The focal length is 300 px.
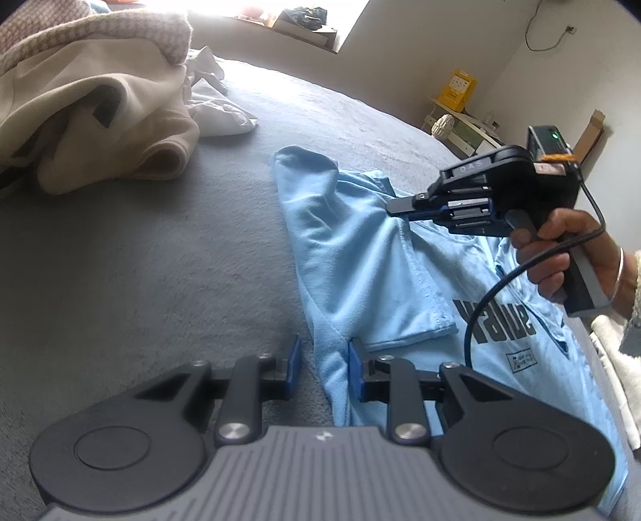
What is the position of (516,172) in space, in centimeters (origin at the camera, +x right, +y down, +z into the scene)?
(15.4, -7.7, 19.1)

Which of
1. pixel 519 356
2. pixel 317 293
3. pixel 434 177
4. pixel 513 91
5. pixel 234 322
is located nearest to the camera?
pixel 234 322

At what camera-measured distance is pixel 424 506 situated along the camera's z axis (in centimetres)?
3.8

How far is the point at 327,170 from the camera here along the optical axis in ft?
0.910

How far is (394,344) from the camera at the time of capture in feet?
0.586

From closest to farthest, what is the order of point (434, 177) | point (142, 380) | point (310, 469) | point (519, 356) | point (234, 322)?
point (310, 469)
point (142, 380)
point (234, 322)
point (519, 356)
point (434, 177)

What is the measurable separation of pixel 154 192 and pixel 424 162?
590 millimetres

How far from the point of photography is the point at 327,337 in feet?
0.524

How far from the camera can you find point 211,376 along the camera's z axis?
89 mm

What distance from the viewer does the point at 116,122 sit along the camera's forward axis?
0.434 feet

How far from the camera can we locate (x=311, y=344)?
6.39 inches

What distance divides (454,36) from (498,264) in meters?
1.955

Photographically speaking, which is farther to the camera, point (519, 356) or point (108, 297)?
point (519, 356)

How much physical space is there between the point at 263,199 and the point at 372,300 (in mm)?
121

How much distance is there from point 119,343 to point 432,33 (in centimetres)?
212.9

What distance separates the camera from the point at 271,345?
0.150 m

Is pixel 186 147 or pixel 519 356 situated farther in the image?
pixel 519 356

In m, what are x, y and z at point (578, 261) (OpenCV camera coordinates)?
(0.205, -0.007, 0.172)

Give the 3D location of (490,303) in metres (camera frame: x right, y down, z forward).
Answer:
(0.182, 0.038, 0.287)

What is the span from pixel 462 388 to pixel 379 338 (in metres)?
0.101

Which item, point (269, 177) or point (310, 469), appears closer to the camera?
point (310, 469)

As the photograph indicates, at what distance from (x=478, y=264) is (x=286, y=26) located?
1700mm

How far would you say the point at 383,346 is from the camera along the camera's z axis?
17.3 centimetres
